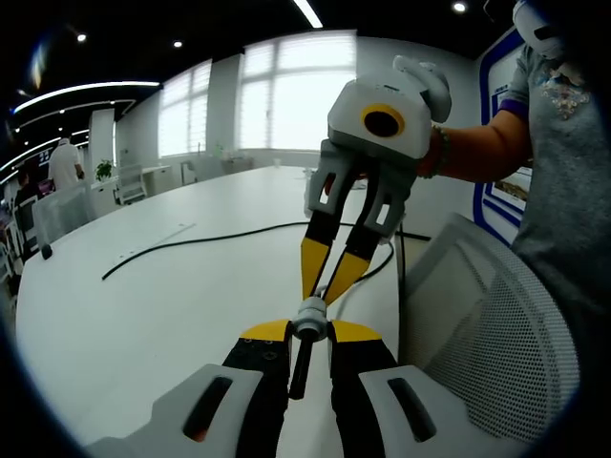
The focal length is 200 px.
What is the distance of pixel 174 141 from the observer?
11.404 ft

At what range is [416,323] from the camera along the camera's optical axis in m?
0.252

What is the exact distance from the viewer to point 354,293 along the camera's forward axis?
32.8cm

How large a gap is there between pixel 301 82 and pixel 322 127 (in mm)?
754

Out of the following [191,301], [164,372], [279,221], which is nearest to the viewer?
[164,372]

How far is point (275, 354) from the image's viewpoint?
0.073 meters

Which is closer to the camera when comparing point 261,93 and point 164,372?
point 164,372

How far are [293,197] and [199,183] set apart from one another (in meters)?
0.734

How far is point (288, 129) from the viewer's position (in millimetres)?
2534

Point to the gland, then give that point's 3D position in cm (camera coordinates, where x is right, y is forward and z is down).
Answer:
(310,316), at (0.1, 11.2, 5.0)

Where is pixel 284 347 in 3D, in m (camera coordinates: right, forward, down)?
(-0.011, 0.079, 0.052)

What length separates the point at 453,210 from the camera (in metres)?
2.032

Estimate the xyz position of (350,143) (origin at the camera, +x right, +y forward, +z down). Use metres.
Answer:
(0.033, 0.148, -0.070)

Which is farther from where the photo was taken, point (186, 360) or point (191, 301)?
point (191, 301)

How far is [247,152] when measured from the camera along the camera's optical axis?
9.338ft

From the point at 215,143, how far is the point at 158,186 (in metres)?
1.292

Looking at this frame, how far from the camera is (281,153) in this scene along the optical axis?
265.9 centimetres

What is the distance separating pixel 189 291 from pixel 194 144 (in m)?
4.053
